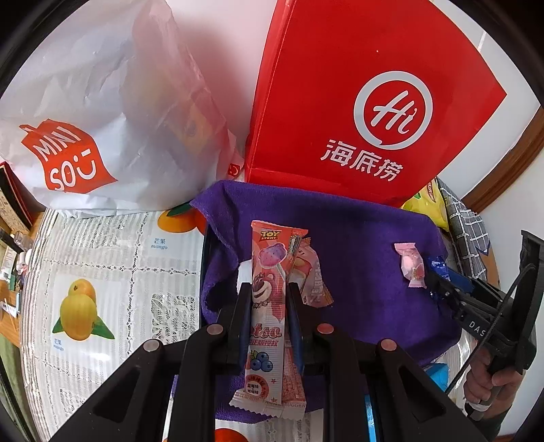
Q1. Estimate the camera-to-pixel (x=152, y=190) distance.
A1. 16.0cm

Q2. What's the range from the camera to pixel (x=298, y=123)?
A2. 15.4cm

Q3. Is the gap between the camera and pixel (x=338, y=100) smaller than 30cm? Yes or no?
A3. yes

